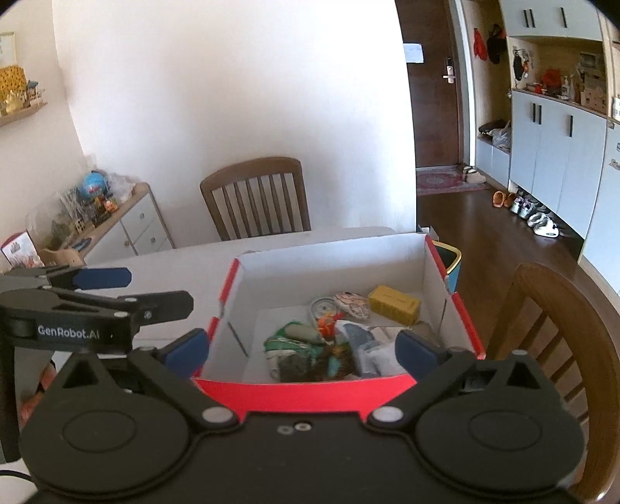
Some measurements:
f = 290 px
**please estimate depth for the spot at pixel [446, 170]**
around 103.3 inches

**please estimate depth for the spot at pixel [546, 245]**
around 57.9 inches

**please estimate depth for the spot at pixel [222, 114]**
around 42.5 inches

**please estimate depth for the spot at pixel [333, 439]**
around 2.0 inches

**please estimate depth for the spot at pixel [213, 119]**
around 42.9 inches

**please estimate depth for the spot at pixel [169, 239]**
around 55.6 inches

